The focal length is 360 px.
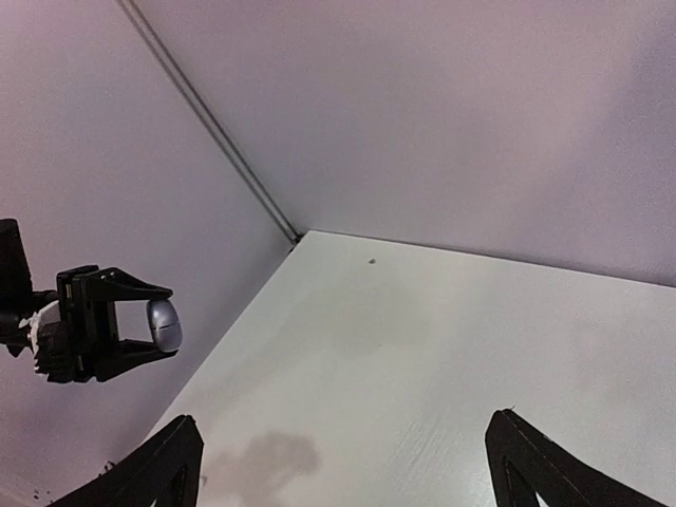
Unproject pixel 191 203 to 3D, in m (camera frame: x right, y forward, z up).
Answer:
(-0.315, 0.721, 0.105)

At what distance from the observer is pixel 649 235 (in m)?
0.337

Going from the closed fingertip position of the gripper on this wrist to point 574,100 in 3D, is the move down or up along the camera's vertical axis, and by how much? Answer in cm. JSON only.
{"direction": "up", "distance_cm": 20.9}

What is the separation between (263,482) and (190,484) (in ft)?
1.526

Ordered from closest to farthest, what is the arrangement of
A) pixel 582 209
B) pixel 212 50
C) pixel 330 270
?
pixel 582 209, pixel 212 50, pixel 330 270

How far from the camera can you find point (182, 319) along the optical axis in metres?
0.737

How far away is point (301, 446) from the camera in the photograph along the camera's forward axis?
47.2 centimetres

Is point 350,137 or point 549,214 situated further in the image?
point 350,137

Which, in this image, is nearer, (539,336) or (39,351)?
(39,351)

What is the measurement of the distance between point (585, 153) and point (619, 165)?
0.141ft

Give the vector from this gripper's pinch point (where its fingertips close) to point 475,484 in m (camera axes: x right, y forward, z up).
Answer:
(0.153, 0.238, -0.210)

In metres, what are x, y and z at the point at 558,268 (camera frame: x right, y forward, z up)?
(0.327, 0.472, -0.024)

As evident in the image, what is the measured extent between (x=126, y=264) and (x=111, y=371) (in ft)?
1.448

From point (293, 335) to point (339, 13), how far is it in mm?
526

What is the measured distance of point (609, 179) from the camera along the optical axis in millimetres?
328

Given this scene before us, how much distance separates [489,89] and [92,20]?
718 millimetres

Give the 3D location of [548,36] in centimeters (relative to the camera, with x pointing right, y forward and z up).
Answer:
(20.0, 26.1, 20.6)

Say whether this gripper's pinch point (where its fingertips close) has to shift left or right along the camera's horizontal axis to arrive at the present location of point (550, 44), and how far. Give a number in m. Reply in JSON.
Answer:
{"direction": "right", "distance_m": 0.202}

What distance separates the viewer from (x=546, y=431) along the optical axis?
33.2 centimetres

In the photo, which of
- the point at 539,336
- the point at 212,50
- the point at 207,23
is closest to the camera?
the point at 539,336

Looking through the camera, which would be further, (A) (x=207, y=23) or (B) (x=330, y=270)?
(B) (x=330, y=270)

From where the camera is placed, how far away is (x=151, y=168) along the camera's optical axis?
0.646 meters

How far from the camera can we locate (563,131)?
0.328 meters

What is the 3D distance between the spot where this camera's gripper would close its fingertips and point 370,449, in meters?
0.392

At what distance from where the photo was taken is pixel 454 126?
1.359ft

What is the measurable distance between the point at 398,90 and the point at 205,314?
62.4 cm

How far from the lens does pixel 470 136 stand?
1.358ft
